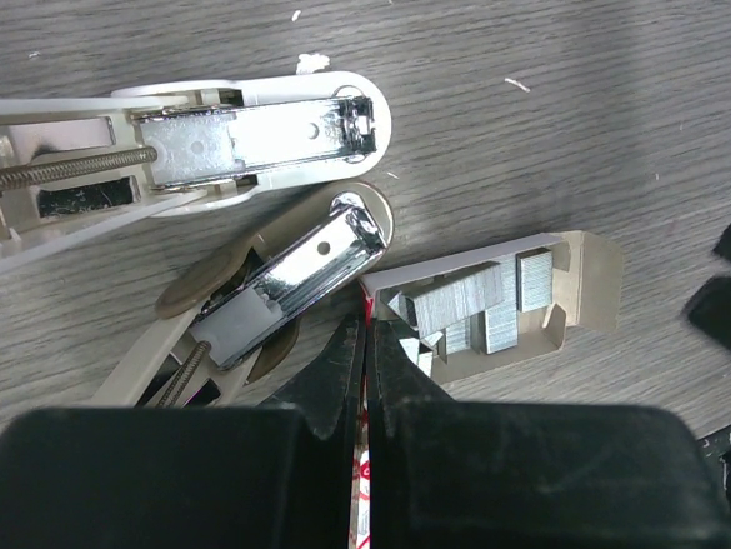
[request] If I'm looking through this camera, how far away is the spot at pixel [586, 324]? A rough figure will do.
[reply] 16 centimetres.
[request] Give me the depth of the spot at pixel [94, 303]. A rough figure will do.
[reply] 13 centimetres.
[request] What depth would a depth sensor at the camera report for the spot at pixel [359, 158]? A rough figure will do.
[reply] 13 centimetres.
[request] In this picture, how far from the camera is the spot at pixel [719, 69]? A rough figure will do.
[reply] 17 centimetres.
[request] From where the camera stands, is the spot at pixel [293, 129] or the spot at pixel [569, 65] closer?
[reply] The spot at pixel [293, 129].
[request] Depth estimate for the spot at pixel [624, 309], please. A rough figure will do.
[reply] 19 centimetres.
